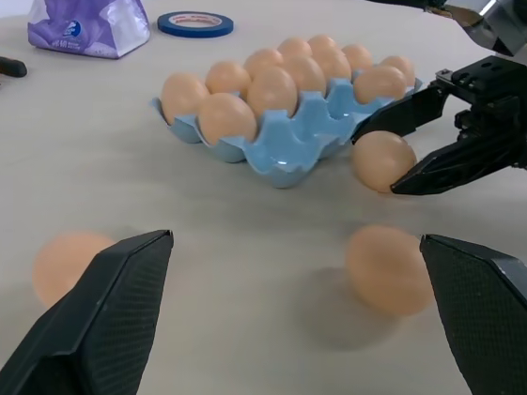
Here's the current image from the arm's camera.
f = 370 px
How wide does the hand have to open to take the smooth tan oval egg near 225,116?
38 millimeters
